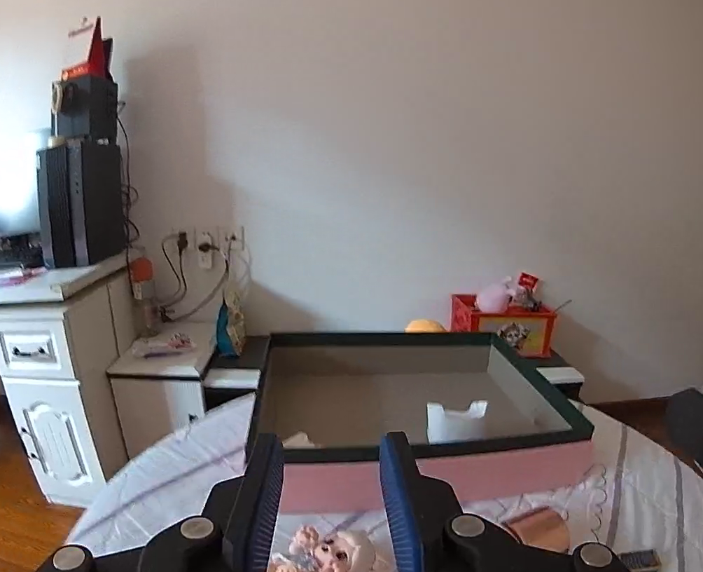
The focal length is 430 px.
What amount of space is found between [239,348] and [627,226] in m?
1.600

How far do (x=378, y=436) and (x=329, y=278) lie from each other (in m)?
1.111

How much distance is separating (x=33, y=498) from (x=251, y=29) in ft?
5.798

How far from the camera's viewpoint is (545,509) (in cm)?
23.9

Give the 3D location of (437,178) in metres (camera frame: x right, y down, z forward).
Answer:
(0.297, -0.372, 1.437)

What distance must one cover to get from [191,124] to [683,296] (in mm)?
2228

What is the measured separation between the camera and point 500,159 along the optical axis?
4.726 ft

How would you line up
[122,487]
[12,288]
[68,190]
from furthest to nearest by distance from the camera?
[68,190], [12,288], [122,487]

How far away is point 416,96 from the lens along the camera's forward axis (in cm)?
137.2

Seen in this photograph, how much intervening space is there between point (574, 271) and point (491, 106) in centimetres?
70.8

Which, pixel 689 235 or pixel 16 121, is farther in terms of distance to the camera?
pixel 689 235

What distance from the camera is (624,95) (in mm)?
1413

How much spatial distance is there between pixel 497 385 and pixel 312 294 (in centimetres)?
104.1

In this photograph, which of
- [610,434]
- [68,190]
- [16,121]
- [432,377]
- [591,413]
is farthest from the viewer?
[16,121]

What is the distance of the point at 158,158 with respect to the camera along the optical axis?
133.5cm

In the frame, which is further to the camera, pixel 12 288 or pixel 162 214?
pixel 162 214

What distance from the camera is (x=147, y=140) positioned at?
4.326 ft

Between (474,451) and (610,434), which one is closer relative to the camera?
(474,451)

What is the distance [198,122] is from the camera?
1326 millimetres

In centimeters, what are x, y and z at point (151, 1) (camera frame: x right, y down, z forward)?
(-70.1, -107.1, 120.8)

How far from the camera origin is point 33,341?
0.889 metres

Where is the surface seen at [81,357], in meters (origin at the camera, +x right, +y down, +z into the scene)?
(-0.705, 0.170, 0.959)

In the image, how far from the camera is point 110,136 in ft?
3.881
